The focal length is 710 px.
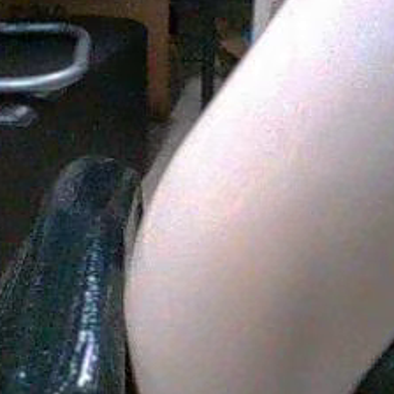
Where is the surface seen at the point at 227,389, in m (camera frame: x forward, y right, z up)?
(0.062, 0.002, -0.016)

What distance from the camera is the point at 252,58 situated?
6.3 cm

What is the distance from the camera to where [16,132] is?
80.0 cm

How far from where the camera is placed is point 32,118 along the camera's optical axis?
804mm

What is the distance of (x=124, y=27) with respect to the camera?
3.316ft

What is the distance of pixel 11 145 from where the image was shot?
80.8 cm

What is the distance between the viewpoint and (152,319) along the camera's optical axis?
0.208 feet

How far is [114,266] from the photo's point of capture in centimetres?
6.4

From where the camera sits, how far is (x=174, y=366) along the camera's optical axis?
0.207ft

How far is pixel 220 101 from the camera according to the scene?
6.4 centimetres
